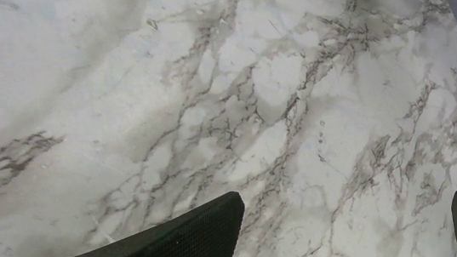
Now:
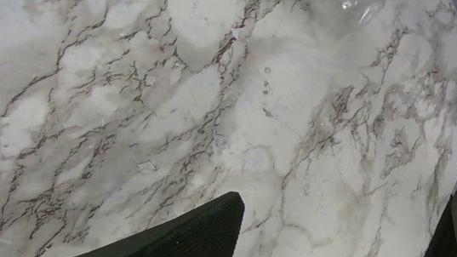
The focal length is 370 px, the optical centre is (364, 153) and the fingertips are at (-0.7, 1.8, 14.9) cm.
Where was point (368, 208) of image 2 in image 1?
[401, 242]
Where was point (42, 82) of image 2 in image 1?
[169, 135]
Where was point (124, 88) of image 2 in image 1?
[220, 139]
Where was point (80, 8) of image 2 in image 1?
[195, 79]
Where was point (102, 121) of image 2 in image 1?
[204, 164]
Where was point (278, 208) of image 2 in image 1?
[328, 239]
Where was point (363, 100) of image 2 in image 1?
[398, 147]
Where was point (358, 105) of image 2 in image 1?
[393, 152]
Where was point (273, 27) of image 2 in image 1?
[327, 88]
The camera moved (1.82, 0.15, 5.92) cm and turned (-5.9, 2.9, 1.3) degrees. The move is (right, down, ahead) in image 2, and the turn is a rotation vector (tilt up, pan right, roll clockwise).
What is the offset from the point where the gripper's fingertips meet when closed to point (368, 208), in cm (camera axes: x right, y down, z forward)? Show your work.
In image 1: (401, 242)
Lens distortion: small
Corrected for the turn = (401, 242) rotated by (5.9, -2.9, -1.3) degrees = (383, 202)
Disparity in x = 383 - 368 = 15 px
Pixels from centre = 383 - 364 = 19 px
Depth = (focal length × move right - pixels from centre × move ahead) / disparity = (370 × 1.82 - 19 × 5.92) / 15 = (673.4 - 112.48) / 15 = 560.92 / 15 = 37.4 cm
Right of the camera = (x - centre x) × depth / focal length = (368 - 364) × 37.4 / 370 = 0.4 cm
Down from the camera = (y - centre y) × depth / focal length = (208 - 153) × 37.4 / 370 = 5.6 cm
From the fingertips = (right, down, depth) - fingertips = (0.4, 5.6, 37.4) - (-0.7, 1.8, 14.9) = (1.1, 3.8, 22.5) cm
Between the fingers? no
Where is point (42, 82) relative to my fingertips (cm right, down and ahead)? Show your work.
In image 1: (169, 135)
Lens distortion: small
Corrected for the turn = (169, 135) rotated by (5.9, -2.9, -1.3) degrees = (141, 100)
Disparity in x = 141 - 42 = 99 px
Pixels from centre = 141 - 364 = -223 px
Depth = (focal length × move right - pixels from centre × move ahead) / disparity = (370 × 1.82 - (-223) × 5.92) / 99 = (673.4 - (-1320.16)) / 99 = 1993.56 / 99 = 20.1 cm
Right of the camera ≈ -17.7 cm
Down from the camera ≈ -3.9 cm
From the fingertips = (right, down, depth) - fingertips = (-17.7, -3.9, 20.1) - (-0.7, 1.8, 14.9) = (-17.0, -5.7, 5.2) cm
Between the fingers? no
